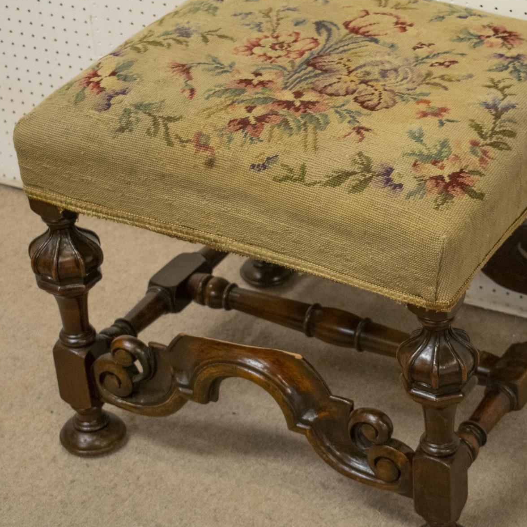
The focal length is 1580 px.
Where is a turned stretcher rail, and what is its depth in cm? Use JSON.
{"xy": [261, 305], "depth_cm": 199.3}
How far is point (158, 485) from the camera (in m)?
1.869
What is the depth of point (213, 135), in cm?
161.9
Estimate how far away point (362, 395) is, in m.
2.014
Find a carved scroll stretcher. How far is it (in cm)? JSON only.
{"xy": [276, 376], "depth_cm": 174.6}
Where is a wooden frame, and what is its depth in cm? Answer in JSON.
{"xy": [303, 387], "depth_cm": 174.4}
